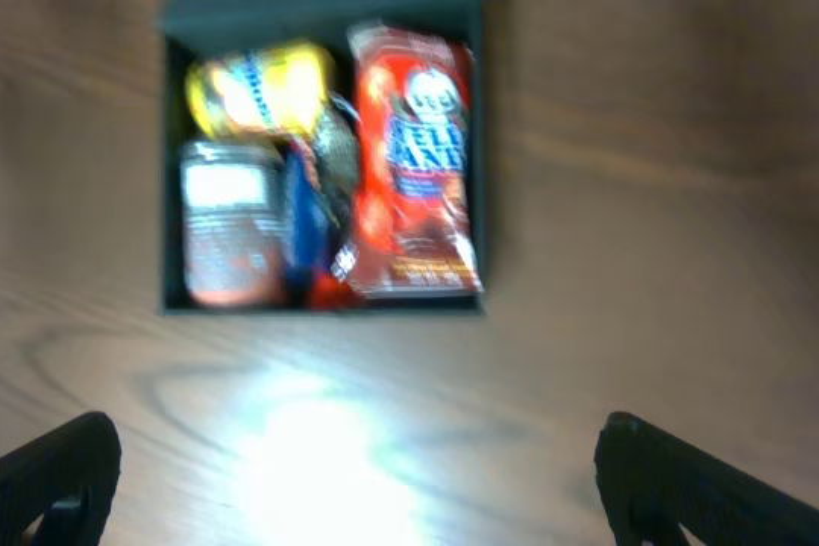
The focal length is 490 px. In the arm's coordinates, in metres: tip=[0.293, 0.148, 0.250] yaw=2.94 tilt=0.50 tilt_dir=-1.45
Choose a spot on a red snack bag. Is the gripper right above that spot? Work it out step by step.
Red snack bag: at (405, 257)
Spot straight below the gripper: (418, 335)
Offset right in the picture ≈ -0.002 m
Offset up in the picture ≈ 0.050 m
Picture right, in the arm's axes = (cos(yaw), sin(yaw)) = (cos(2.94), sin(2.94)) = (-0.980, 0.200)
Picture up, in the arm's axes = (-sin(yaw), cos(yaw)) = (-0.200, -0.980)
Move = offset right × picture right + offset up × picture up = -0.002 × (-0.980, 0.200) + 0.050 × (-0.200, -0.980) = (-0.008, -0.049) m
New position = tip + move = (0.293, 0.148) + (-0.008, -0.049) = (0.285, 0.099) m
Distance to move = √((-0.008)² + (-0.049)²) = 0.050 m
Lined up (within 0.02 m)? 0.050 ≥ 0.02, so no
